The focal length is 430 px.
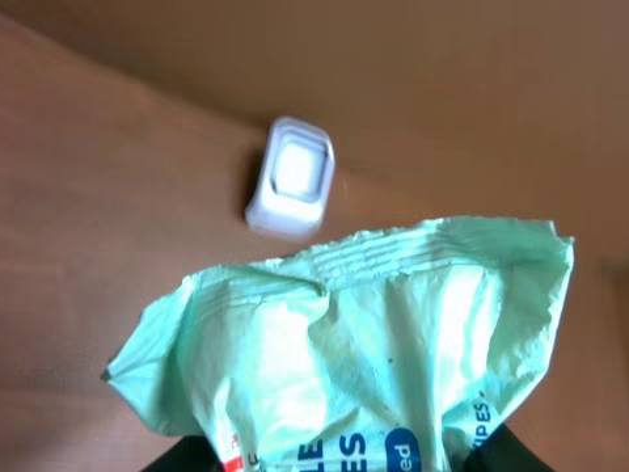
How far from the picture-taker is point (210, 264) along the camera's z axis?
542 mm

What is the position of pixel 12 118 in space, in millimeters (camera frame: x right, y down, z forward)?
(-324, -126, 484)

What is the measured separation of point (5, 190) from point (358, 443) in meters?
0.514

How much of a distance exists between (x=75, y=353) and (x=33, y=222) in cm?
14.3

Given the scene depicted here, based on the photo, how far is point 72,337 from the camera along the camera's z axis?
449 mm

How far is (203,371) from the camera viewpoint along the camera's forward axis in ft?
0.226

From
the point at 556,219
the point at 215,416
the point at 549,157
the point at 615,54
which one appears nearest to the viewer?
the point at 215,416

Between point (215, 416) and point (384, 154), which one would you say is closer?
point (215, 416)

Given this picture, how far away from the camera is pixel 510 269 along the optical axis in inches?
2.98

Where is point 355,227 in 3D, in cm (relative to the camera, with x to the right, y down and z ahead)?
(6.6, -1.3, 67.3)

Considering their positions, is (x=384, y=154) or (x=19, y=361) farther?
(x=384, y=154)

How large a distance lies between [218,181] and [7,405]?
1.060 ft

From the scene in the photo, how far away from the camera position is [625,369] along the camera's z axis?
3.111 feet

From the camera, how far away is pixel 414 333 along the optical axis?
0.068 m

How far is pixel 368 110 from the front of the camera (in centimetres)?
56.9

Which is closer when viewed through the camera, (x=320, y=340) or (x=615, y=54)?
(x=320, y=340)

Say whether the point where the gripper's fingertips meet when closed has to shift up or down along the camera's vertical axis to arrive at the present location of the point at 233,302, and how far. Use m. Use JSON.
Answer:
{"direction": "up", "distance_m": 0.023}

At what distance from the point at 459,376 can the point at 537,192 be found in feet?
2.372

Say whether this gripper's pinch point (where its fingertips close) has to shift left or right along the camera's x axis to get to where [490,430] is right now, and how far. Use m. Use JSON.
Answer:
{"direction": "right", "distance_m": 0.019}

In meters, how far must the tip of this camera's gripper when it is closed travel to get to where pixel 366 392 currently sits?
0.027

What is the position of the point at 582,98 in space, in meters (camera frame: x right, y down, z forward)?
(0.328, -0.168, 0.492)

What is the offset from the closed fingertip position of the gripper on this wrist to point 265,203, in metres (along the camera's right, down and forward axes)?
(-0.067, -0.074, 0.439)

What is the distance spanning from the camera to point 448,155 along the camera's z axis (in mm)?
632

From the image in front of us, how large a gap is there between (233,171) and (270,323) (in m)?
0.545

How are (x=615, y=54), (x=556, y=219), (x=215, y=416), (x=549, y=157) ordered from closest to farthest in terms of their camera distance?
(x=215, y=416) < (x=615, y=54) < (x=549, y=157) < (x=556, y=219)

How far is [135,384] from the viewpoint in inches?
2.99
